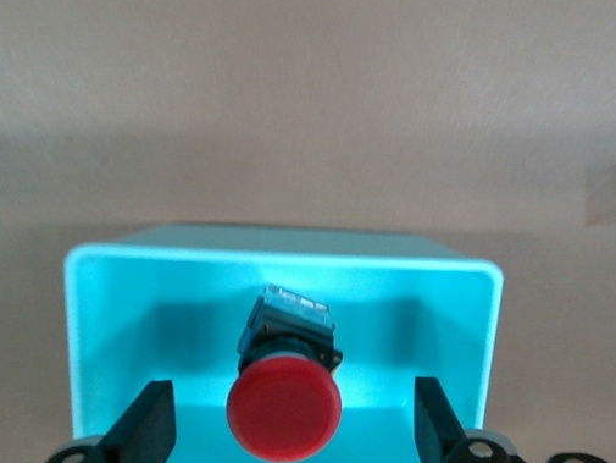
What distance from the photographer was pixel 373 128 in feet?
0.701

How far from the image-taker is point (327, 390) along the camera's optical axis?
154mm

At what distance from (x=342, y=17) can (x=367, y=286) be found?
0.123 metres

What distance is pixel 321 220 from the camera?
22.2cm

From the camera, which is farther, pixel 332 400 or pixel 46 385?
pixel 46 385

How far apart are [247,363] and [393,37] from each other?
149mm

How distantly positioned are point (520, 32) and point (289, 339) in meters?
0.168

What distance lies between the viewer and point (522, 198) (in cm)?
22.4

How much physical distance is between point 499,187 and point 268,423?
14.9 cm

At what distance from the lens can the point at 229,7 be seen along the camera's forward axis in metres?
0.200

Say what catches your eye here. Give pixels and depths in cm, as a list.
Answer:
- cyan bin [286, 254]: 15.7 cm
- red button [283, 409]: 15.3 cm

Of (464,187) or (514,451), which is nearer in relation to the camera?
(514,451)

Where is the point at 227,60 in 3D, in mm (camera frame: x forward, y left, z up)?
(205, 35, 74)

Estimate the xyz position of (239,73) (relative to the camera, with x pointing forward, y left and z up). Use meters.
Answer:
(0.206, 0.030, 0.069)

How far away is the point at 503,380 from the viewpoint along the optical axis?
245mm

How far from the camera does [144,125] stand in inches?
8.24

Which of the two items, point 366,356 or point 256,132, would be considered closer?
point 256,132

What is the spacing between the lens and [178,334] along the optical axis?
9.04 inches
